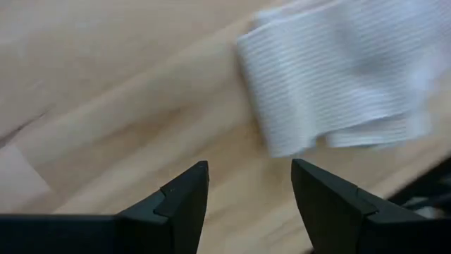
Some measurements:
Relative to the jaws, the side-to-side position of the wad near 338,77 is 6 centimeters to the right.
Projected onto the approach axis, the distance from the fingertips to the wad near 338,77 comes to 6 centimeters.
In the wrist camera frame, the gripper points at the wad near 338,77 by going up.
